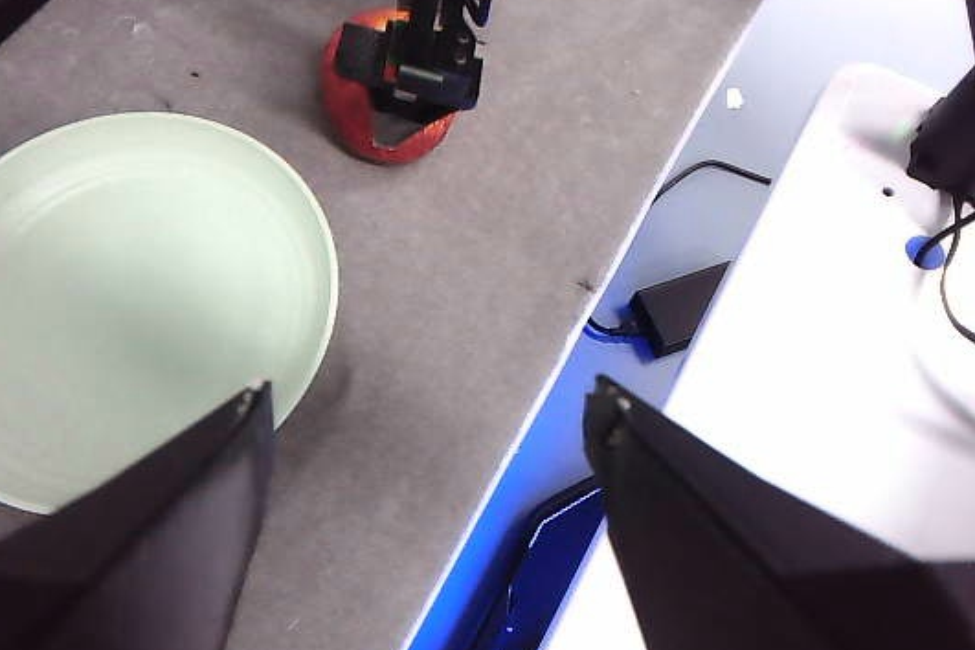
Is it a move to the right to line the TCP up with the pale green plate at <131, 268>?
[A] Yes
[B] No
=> B
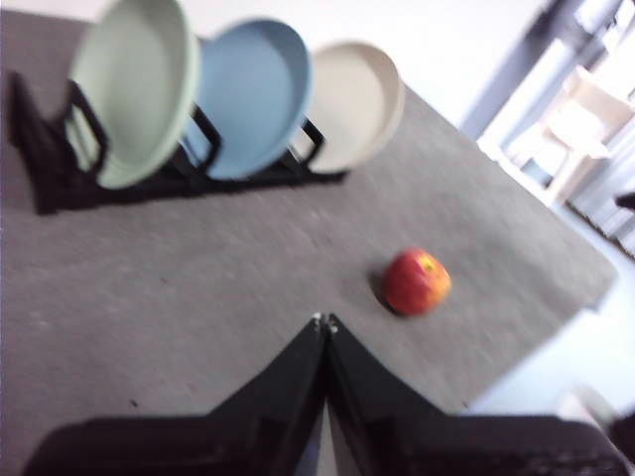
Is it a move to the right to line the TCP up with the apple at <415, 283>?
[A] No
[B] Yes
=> B
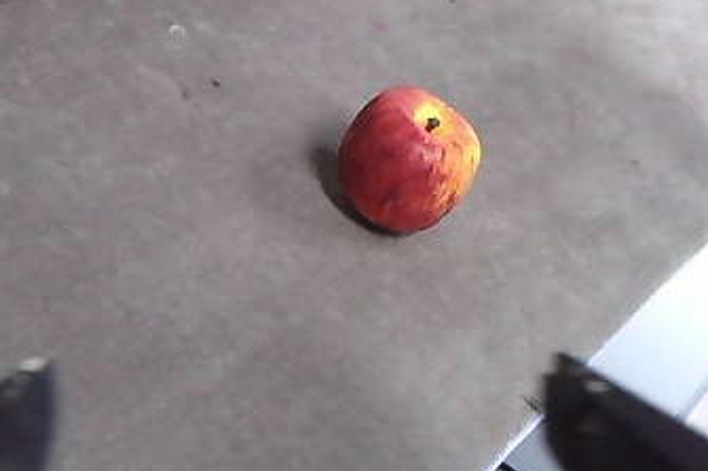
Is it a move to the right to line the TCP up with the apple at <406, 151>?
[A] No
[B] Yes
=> B
